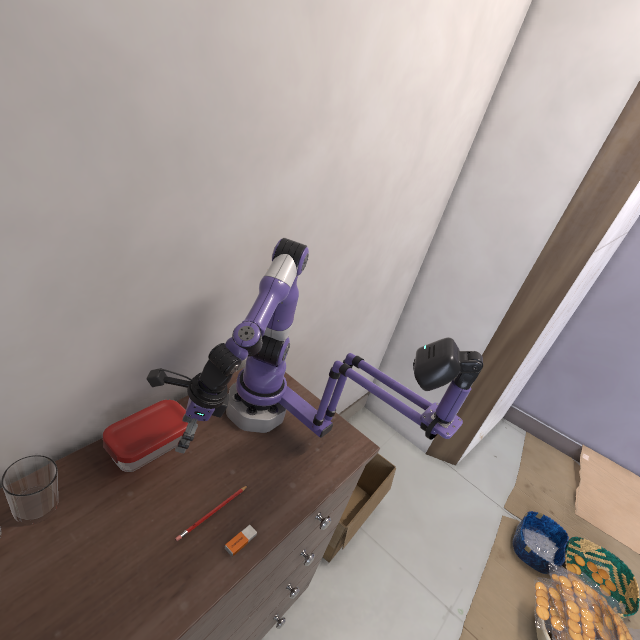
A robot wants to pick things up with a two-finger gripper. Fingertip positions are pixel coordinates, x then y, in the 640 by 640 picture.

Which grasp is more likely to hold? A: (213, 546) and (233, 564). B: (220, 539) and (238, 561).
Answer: B

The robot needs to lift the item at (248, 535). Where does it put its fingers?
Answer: [[232, 530], [250, 549]]

